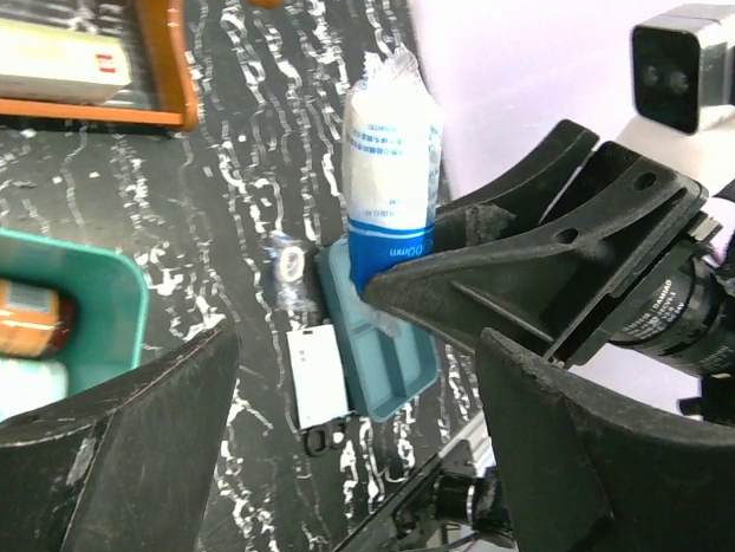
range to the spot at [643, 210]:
6.5 inches
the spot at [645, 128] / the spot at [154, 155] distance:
14.2 inches
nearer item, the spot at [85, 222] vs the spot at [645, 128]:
the spot at [645, 128]
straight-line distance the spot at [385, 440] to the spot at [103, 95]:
18.4 inches
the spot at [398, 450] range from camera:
23.3 inches
